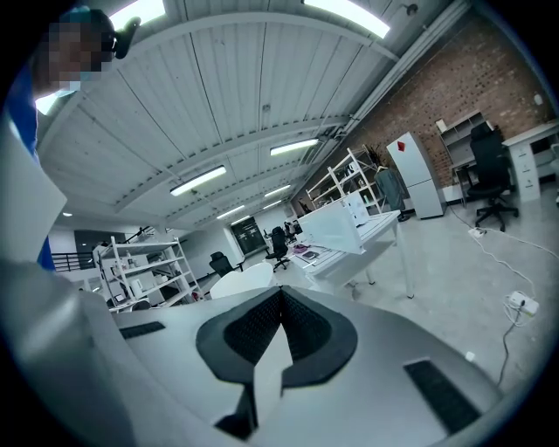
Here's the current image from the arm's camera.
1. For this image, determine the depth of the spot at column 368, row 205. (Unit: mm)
2853 mm
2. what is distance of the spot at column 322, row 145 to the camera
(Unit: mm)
3361 mm
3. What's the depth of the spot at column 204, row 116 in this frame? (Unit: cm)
143.7 cm
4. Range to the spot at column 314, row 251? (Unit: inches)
34.5 in
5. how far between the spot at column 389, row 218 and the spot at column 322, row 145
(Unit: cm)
342.3 cm
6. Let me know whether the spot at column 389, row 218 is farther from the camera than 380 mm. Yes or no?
yes
